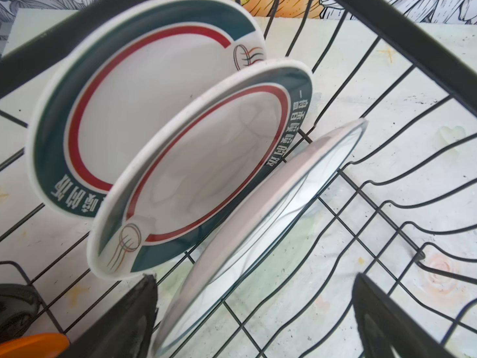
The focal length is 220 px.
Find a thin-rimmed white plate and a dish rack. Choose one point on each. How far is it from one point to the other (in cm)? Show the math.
Thin-rimmed white plate: pixel (182, 40), depth ≈ 12.4 cm
Dish rack: pixel (399, 221), depth ≈ 24.9 cm
Gap across the image ≈ 24.0 cm
Depth gap = 24.9 − 12.4 = 12.5 cm
Distance = √(gap across the image² + depth gap²) = √(24.0² + 12.5²) = 27.1 cm
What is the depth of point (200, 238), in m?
0.218
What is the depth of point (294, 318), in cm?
21.9
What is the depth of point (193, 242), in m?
0.211
